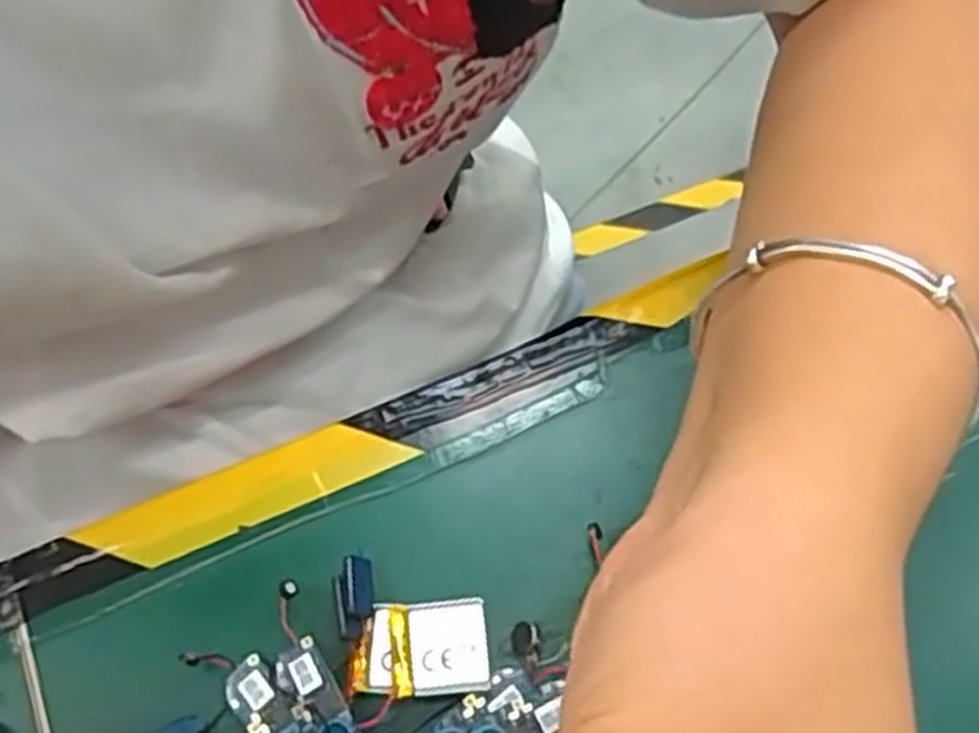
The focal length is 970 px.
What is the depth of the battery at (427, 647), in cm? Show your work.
Opposite edges: (348, 663), (490, 662)
Real size ~ 3.4 cm
Size in the image = sqrt((490 - 348)**2 + (663 - 662)**2) = 142 px
Distance from the camera = focal length * real size / size in the image = 970 * 3.4 / 142 = 23.2 cm
